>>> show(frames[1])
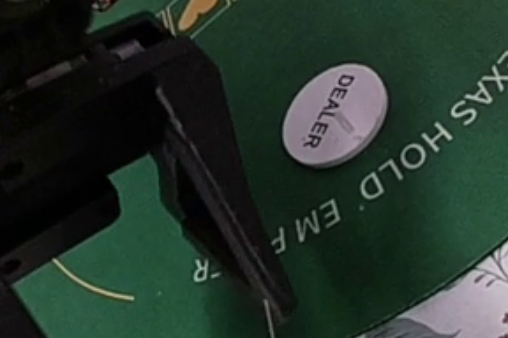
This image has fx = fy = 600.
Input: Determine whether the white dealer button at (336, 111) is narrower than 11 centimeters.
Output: Yes.
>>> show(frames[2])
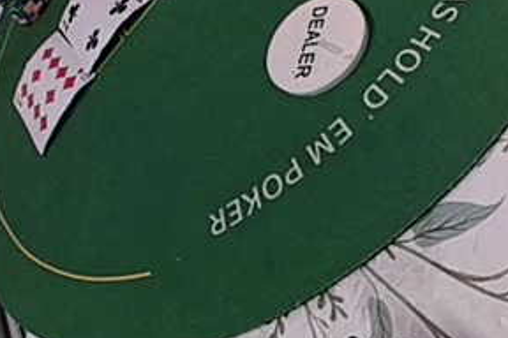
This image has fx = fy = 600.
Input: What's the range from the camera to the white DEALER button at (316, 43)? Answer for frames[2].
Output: 23.6 centimeters.
